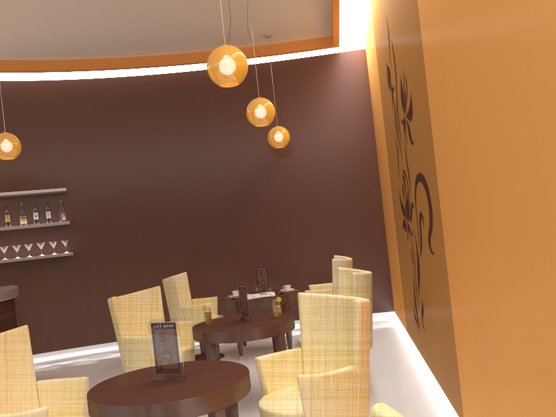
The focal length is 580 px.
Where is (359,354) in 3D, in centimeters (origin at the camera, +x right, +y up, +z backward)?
(43, -77, -307)

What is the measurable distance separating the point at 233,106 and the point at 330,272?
2.73 m

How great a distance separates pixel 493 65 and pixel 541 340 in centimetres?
100

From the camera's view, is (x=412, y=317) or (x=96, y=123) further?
(x=96, y=123)

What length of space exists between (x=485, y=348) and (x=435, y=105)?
55.8 inches

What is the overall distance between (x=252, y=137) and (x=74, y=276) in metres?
3.15

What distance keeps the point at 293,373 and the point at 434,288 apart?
1277 millimetres

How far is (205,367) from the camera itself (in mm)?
3360

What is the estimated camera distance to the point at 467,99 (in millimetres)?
2646

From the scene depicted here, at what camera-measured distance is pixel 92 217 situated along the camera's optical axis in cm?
810

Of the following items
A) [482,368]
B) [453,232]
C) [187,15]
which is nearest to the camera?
[482,368]

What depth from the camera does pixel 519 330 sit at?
2.21m

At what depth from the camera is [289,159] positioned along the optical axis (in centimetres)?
835

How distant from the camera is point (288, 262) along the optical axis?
8.31 meters

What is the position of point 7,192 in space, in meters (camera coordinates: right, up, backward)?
(-3.51, 0.20, -7.53)

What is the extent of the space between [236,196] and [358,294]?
3959 millimetres

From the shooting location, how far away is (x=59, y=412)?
3446mm

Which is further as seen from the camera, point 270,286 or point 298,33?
point 298,33

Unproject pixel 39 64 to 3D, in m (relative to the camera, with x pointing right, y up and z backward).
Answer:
(-3.18, 1.91, -7.77)

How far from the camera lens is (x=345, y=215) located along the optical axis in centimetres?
828

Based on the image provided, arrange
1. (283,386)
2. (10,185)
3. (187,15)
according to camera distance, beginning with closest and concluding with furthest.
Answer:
1. (283,386)
2. (187,15)
3. (10,185)

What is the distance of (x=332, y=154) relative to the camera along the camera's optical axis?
8313 millimetres
